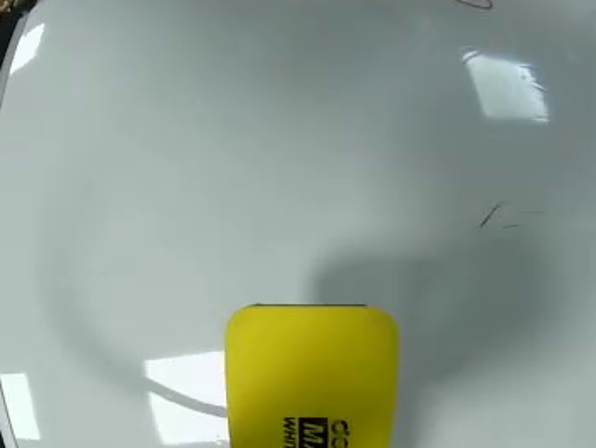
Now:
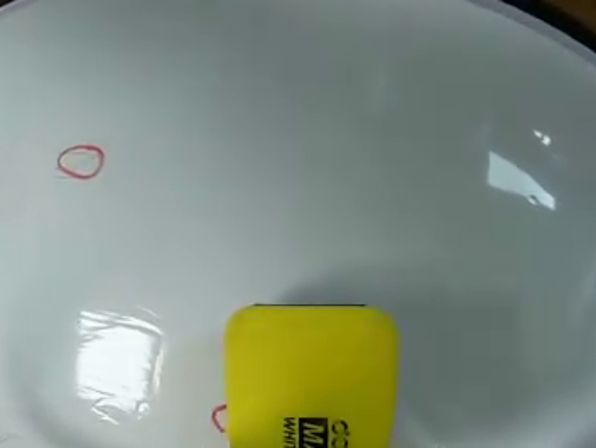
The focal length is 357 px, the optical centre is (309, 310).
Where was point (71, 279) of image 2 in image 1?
[517, 59]
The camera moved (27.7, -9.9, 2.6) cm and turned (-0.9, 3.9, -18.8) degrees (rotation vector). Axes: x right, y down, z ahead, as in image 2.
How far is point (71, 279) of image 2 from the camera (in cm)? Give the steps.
In image 1: (517, 59)
Lens distortion: too large to triangulate
Estimated depth ≈ 13.8 cm
